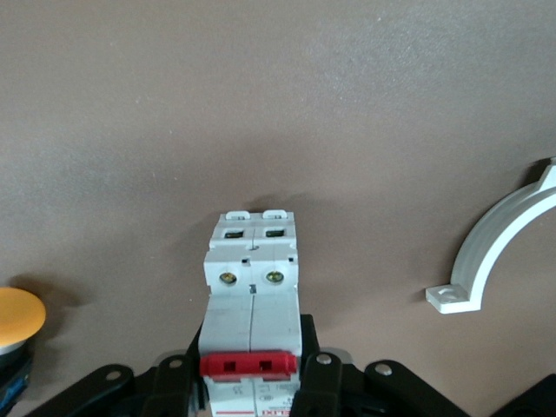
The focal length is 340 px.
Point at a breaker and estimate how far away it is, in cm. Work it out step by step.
Position in the image: (249, 339)
Edge pixels: (206, 314), (299, 312)
Apparent size = √((299 − 206)² + (314 − 312)²) = 93 px
Actual size ≈ 3.4 cm
Distance from the camera = focal length × actual size / apparent size = 340 × 3.4 / 93 = 12.4 cm
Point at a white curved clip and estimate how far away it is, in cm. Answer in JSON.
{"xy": [483, 245], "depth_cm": 17.3}
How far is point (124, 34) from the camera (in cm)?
15.6
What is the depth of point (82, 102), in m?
0.163
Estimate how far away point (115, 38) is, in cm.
15.6
